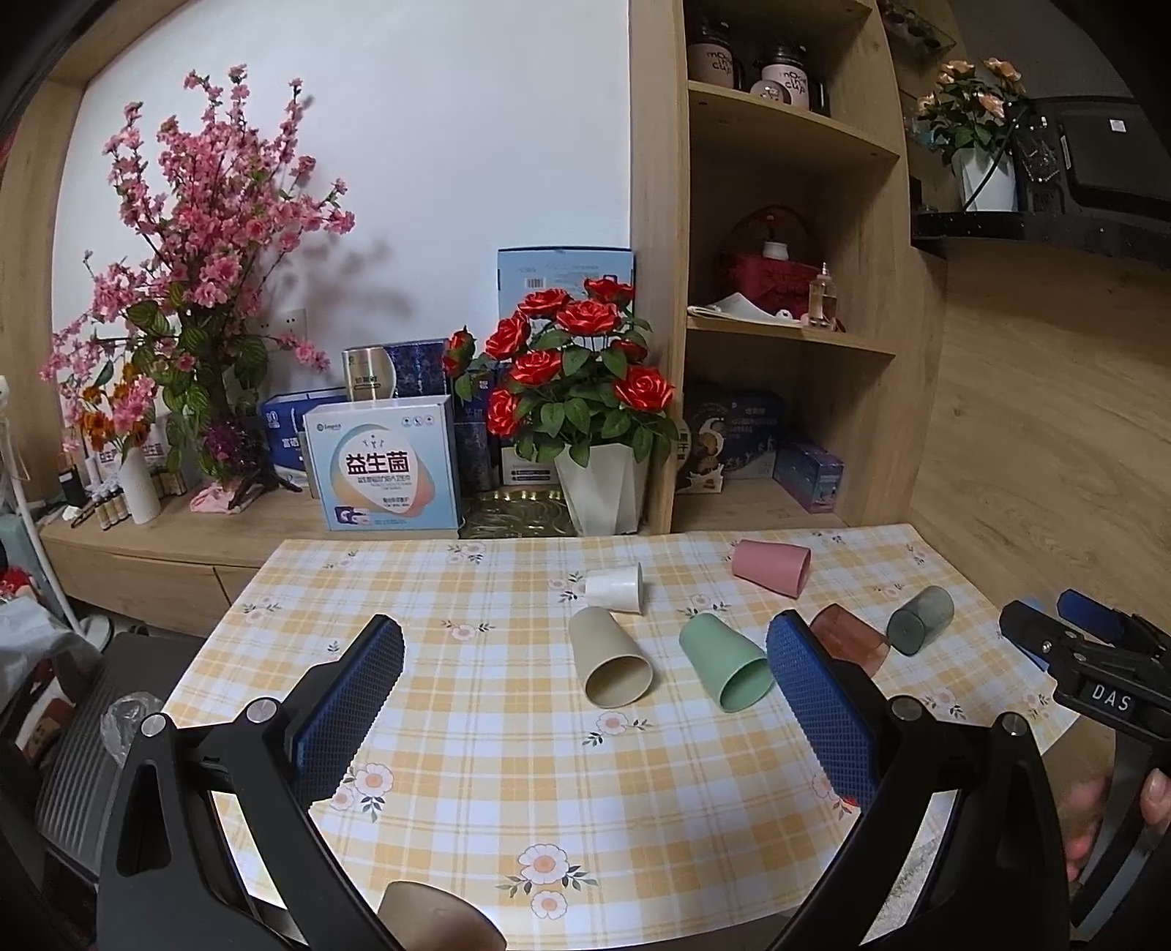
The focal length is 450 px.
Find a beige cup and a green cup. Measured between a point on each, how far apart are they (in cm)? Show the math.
Beige cup: pixel (615, 675), depth ≈ 45.1 cm
Green cup: pixel (733, 671), depth ≈ 38.2 cm
Difference across the image ≈ 11.0 cm
Depth difference = 45.1 - 38.2 = 6.9 cm
Straight-line distance = √(difference across the image² + depth difference²) = √(11.0² + 6.9²) = 13.0 cm
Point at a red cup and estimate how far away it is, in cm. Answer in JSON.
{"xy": [774, 566], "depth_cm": 57.2}
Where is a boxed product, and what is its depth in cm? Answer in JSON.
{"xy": [384, 457], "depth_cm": 73.6}
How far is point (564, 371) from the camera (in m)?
0.560
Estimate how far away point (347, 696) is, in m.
0.078
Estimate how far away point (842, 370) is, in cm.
80.1
